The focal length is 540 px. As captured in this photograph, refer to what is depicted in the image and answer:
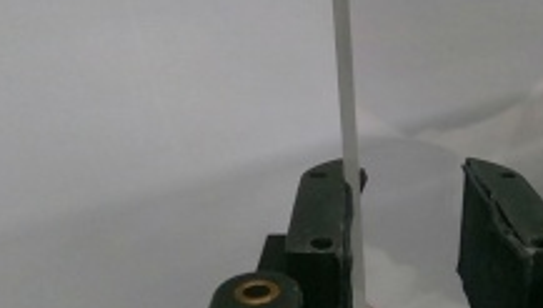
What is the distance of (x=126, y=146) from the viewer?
0.608 ft

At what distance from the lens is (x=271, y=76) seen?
22.1 centimetres

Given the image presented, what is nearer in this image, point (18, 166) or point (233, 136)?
point (18, 166)

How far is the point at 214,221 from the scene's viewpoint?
17.0 centimetres

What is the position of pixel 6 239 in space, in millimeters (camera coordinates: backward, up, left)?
(-157, -23, 71)

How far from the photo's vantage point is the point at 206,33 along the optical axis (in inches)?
9.16

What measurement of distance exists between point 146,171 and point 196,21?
8.5 centimetres

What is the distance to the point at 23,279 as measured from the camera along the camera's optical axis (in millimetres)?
150

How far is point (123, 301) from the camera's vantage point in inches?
5.85

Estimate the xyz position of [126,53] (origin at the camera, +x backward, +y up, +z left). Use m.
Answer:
(-0.217, 0.038, 0.054)

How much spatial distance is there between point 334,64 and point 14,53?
4.73 inches

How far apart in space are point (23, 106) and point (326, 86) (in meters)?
0.108

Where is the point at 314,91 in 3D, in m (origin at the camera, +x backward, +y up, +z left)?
(-0.219, 0.025, -0.018)

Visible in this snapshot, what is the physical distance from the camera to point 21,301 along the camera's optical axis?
0.477 feet

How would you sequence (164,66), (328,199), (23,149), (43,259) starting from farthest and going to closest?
(164,66) > (23,149) > (43,259) > (328,199)

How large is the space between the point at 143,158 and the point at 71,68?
0.164 feet

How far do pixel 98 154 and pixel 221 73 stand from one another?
59 mm

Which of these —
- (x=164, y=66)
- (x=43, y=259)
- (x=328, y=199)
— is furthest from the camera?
(x=164, y=66)

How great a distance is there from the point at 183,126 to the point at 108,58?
43 mm

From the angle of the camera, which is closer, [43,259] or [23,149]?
[43,259]

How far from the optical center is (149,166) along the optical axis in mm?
181

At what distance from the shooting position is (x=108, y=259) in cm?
15.7

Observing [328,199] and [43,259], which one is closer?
[328,199]
